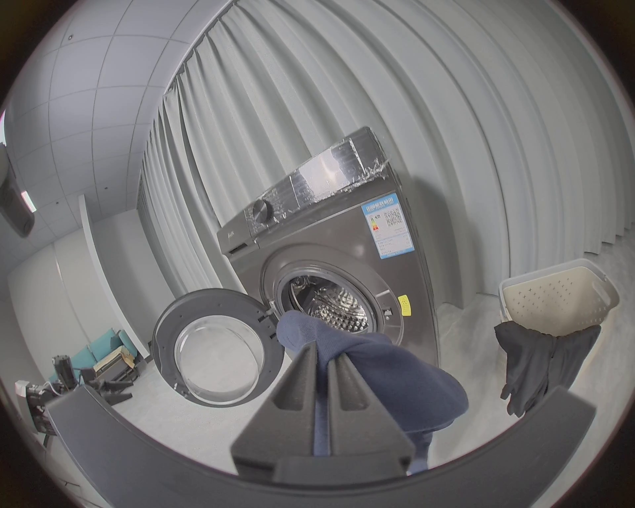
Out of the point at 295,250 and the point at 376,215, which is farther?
the point at 295,250

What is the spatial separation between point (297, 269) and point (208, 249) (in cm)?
123.6

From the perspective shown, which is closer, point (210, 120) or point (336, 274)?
point (336, 274)

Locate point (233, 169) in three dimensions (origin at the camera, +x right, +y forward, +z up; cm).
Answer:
(-59.1, 105.0, 58.6)

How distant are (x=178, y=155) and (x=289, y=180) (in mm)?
1660

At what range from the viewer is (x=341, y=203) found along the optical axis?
31.8 centimetres

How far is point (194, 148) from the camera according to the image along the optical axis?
3.668ft

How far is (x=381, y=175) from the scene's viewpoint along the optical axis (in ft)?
0.852

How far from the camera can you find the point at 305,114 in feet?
2.346

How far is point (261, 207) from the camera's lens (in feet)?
1.300

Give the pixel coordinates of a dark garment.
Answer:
(536,364)

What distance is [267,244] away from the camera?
0.453m

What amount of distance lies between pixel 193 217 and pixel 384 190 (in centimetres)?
153.4

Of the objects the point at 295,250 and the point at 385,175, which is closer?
the point at 385,175

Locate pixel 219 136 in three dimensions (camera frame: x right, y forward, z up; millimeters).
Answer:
(-721, 993, 860)

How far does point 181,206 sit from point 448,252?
1.987 metres

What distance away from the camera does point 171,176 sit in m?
1.213

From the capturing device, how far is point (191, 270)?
1587 millimetres
